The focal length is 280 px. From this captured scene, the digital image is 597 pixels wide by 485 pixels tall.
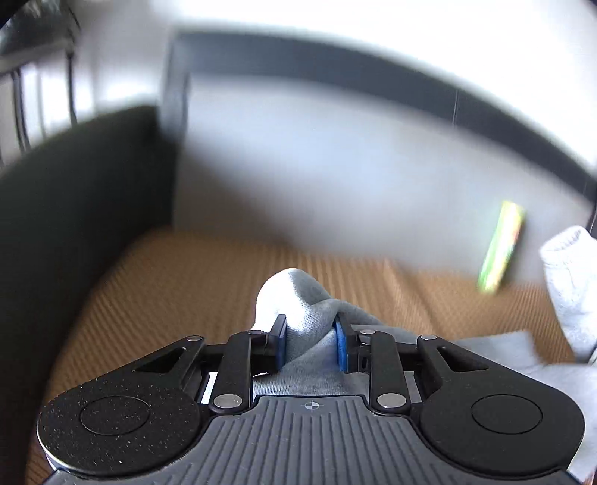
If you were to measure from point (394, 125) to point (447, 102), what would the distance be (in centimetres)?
14.3

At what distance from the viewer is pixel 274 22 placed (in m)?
0.42

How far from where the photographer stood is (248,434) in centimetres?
5.0

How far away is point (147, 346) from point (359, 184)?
0.49m

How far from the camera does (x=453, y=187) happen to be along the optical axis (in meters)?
0.57

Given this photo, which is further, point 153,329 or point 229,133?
point 229,133

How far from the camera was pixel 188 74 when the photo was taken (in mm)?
444

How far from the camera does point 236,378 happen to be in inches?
2.80

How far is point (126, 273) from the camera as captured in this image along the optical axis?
38.7 centimetres

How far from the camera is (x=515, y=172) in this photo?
0.55 m

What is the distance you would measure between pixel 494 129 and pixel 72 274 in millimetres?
917

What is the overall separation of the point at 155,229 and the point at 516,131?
883 millimetres

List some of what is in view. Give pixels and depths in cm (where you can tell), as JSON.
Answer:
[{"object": "light grey sock", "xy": [299, 310]}, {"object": "tan ribbed cushion", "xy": [168, 284], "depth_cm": 39.6}, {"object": "dark armrest", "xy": [75, 209]}, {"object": "can", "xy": [502, 248], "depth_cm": 57.2}]

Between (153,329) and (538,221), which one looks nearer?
(153,329)

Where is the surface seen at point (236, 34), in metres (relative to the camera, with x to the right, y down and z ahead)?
(-0.146, -0.436, 0.402)

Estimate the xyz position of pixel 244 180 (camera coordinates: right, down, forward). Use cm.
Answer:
(-14.1, -16.3, 56.2)

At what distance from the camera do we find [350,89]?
48.0 cm

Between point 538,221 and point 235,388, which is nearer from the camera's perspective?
point 235,388
